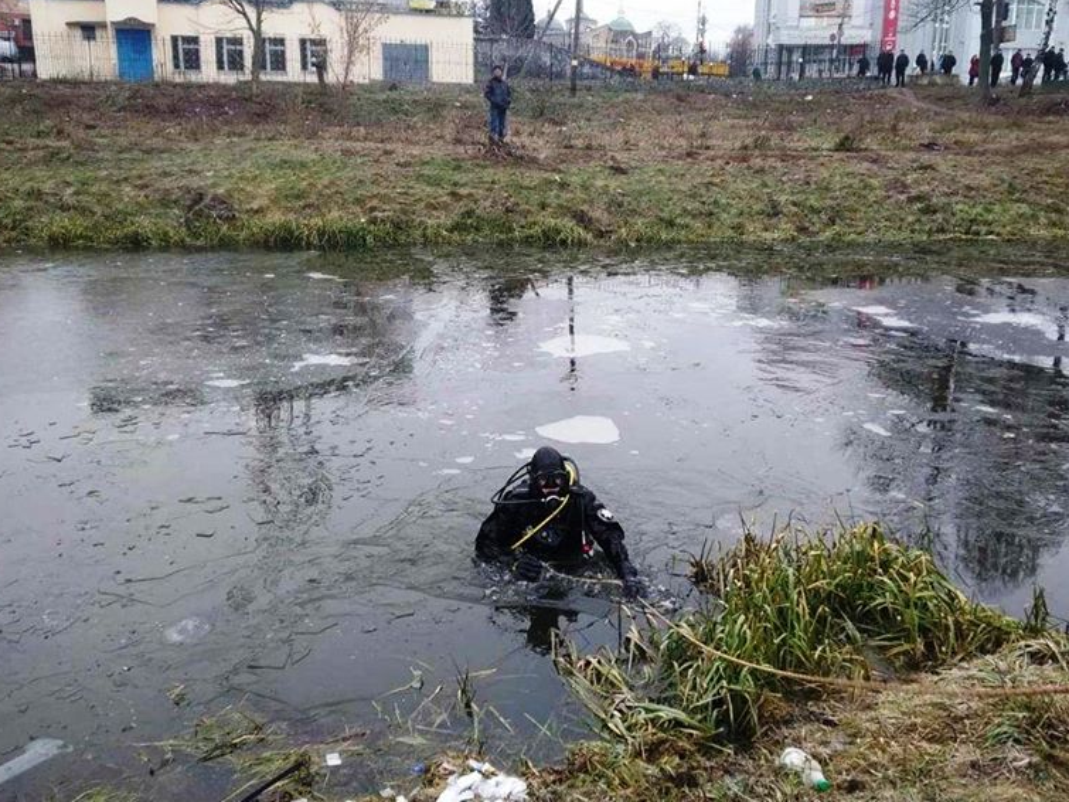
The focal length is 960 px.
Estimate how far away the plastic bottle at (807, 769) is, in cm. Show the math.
Edges: (783, 750), (830, 787)
True size: about 22.8 cm
Size in pixels = sqrt((830 - 783)^2 + (787 - 750)^2) = 60 px
Depth = focal length * true size / size in pixels = 960 * 22.8 / 60 = 364.8 cm
